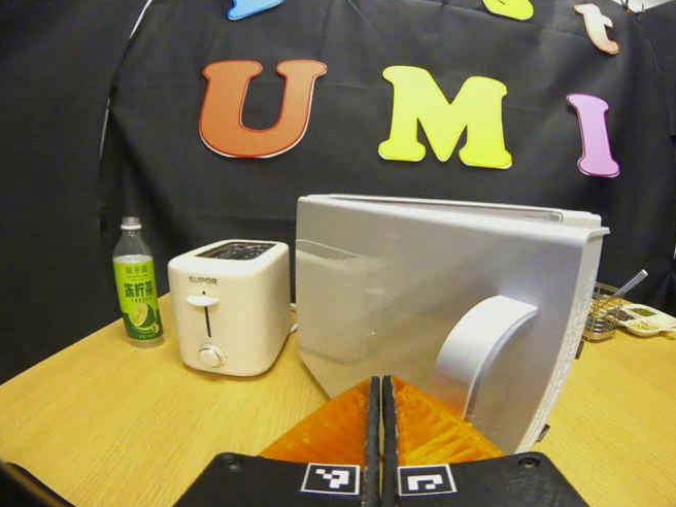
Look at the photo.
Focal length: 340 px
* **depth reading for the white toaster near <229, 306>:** 349 mm
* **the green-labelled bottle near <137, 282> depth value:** 390 mm
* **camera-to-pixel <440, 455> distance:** 80 mm
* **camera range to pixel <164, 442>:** 229 mm
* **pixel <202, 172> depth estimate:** 744 mm
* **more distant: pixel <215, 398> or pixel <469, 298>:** pixel <215, 398>
